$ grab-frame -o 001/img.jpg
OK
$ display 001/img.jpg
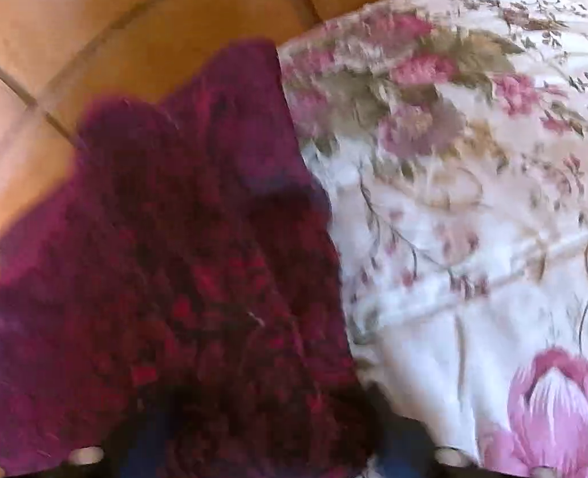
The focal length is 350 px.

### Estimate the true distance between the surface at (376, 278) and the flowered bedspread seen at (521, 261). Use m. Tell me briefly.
Approximately 0.064 metres.

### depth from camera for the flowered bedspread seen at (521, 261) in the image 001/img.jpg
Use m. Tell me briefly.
Depth: 0.123 metres.

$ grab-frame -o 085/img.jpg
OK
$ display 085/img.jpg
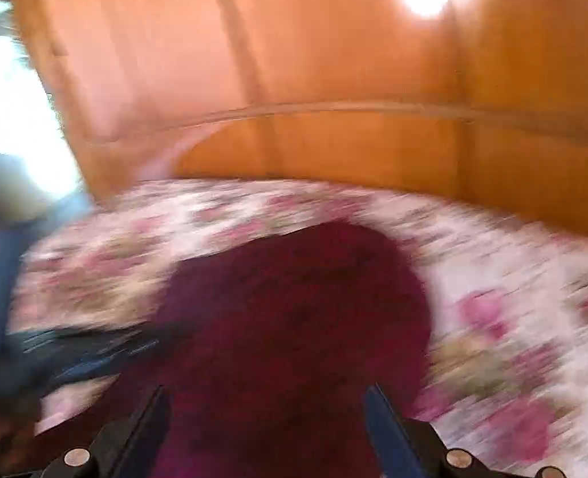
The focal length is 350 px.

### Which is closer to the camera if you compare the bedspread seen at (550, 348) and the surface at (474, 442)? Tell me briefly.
The surface at (474, 442), it seems.

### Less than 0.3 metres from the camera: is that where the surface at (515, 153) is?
no

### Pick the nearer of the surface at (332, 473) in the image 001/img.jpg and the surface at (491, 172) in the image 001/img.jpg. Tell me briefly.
The surface at (332, 473) in the image 001/img.jpg.

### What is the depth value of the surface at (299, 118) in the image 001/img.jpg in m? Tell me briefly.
Depth: 0.257 metres.

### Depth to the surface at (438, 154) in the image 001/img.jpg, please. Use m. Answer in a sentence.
It's 0.180 metres away.

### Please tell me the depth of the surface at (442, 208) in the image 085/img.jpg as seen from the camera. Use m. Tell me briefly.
Somewhere near 0.407 metres.

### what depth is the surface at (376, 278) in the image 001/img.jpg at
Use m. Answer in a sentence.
The surface at (376, 278) in the image 001/img.jpg sits about 0.149 metres away.

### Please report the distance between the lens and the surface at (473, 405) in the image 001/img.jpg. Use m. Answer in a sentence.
I'd estimate 0.099 metres.

